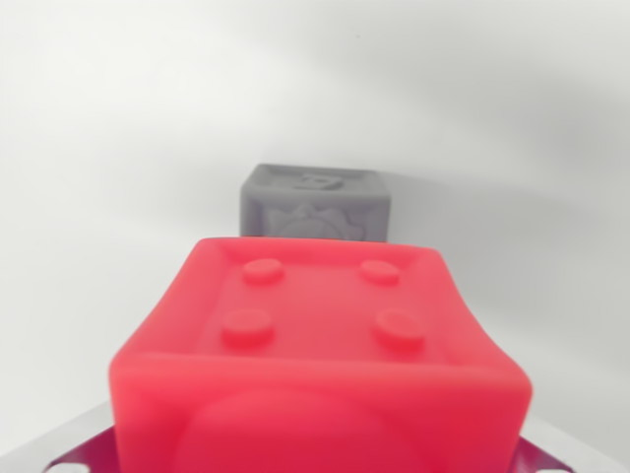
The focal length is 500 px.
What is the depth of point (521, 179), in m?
0.229
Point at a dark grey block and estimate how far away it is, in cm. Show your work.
Location: (287, 201)
Opposite edges: (241, 198), (389, 205)
Size in the image = sqrt((389 - 241)**2 + (205 - 198)**2) = 148 px
True size ~ 5.4 cm
Depth = focal length * true size / size in the image = 500 * 5.4 / 148 = 18.2 cm
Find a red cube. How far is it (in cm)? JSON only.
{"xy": [250, 401], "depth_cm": 6.8}
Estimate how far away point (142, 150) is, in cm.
22.7
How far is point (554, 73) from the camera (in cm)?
21.6
